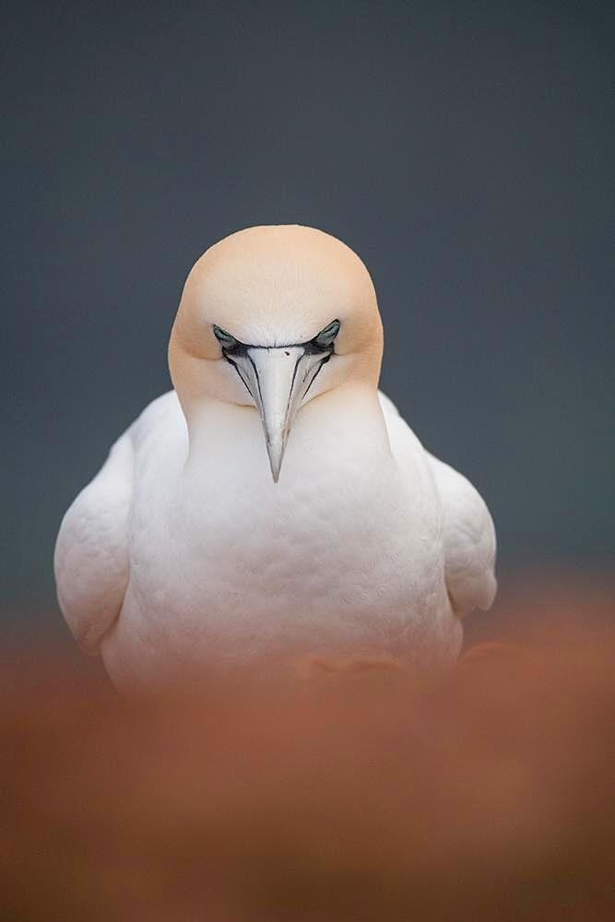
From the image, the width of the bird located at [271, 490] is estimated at 20 cm.
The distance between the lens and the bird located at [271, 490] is 90 cm.
